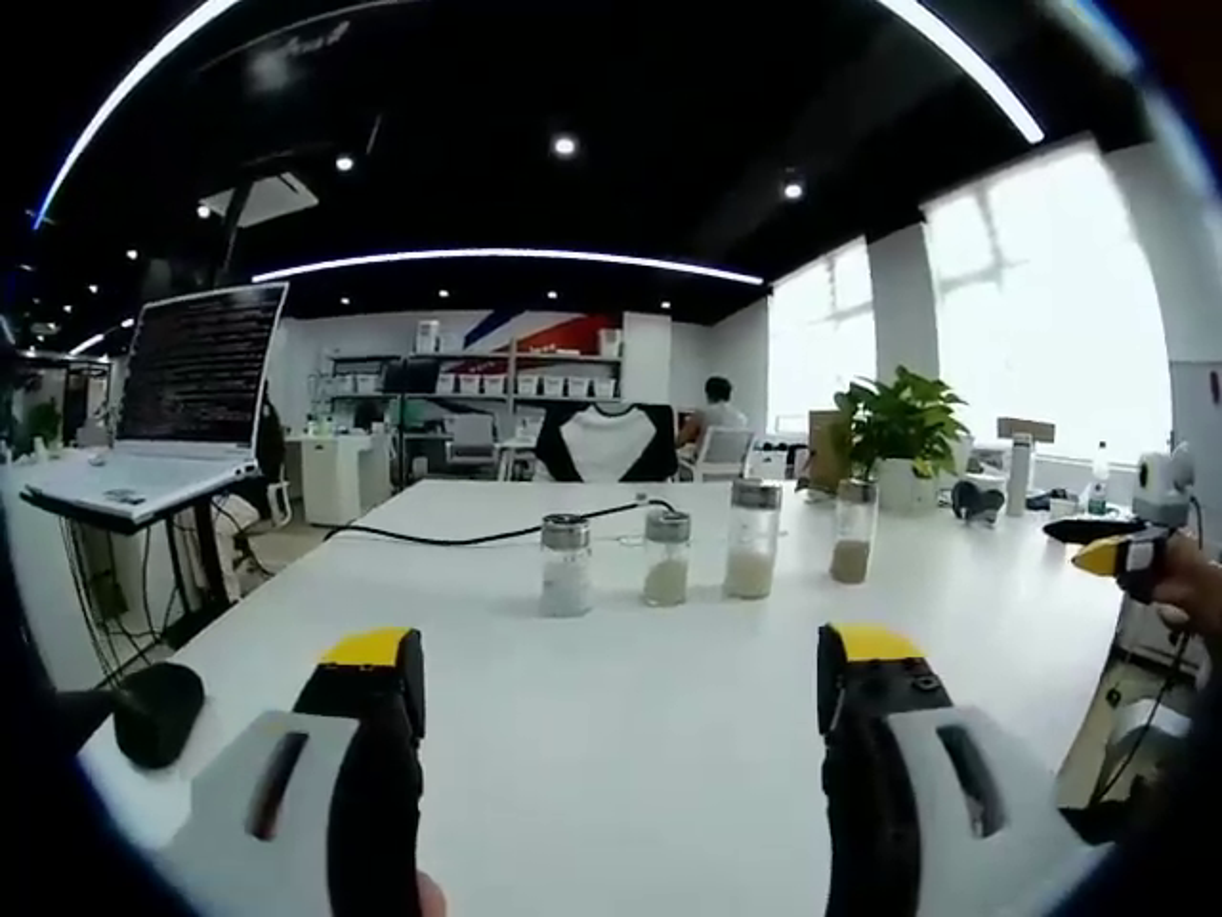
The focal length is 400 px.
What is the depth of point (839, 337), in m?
3.114
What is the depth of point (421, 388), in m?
3.389
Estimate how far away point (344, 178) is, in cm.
208.4
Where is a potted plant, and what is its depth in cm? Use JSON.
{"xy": [902, 428], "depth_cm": 80.4}
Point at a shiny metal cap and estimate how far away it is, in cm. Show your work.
Pixel: (566, 533)
Edges: (541, 532), (589, 532)
Size in pixels = 589 - 541 = 48 px
Actual size ≈ 4.2 cm
Depth = focal length × actual size / size in pixels = 400 × 4.2 / 48 = 35.0 cm
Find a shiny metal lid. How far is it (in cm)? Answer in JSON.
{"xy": [669, 526], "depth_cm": 37.3}
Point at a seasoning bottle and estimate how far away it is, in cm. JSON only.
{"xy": [753, 497], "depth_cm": 38.5}
